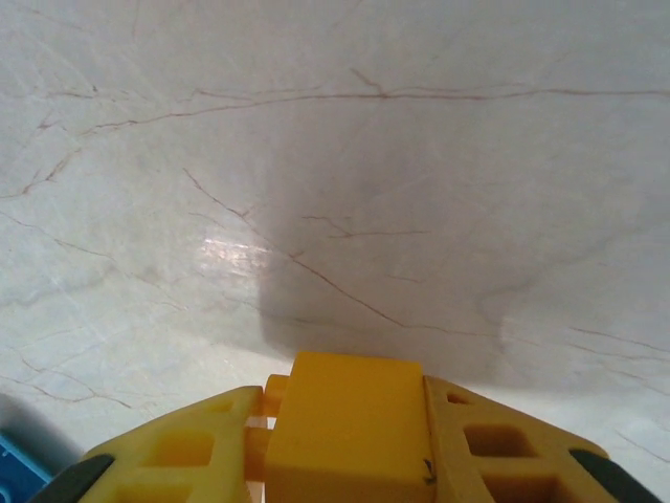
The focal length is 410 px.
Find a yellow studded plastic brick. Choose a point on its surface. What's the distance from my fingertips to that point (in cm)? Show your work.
Where the fingertips would meet: pixel (336, 408), depth ≈ 9.3 cm
Yellow studded plastic brick: pixel (350, 440), depth ≈ 7.1 cm
Ahead = object depth - fingertip depth = 7.1 - 9.3 = -2.2 cm
Right of the fingertips ≈ 0.2 cm
Down from the fingertips ≈ -0.3 cm
Distance = √(ahead² + right² + down²) = √((-2.2)² + 0.2² + (-0.3)²) = 2.2 cm
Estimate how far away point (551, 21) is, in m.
0.07
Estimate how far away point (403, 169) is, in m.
0.08
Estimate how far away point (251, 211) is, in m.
0.09
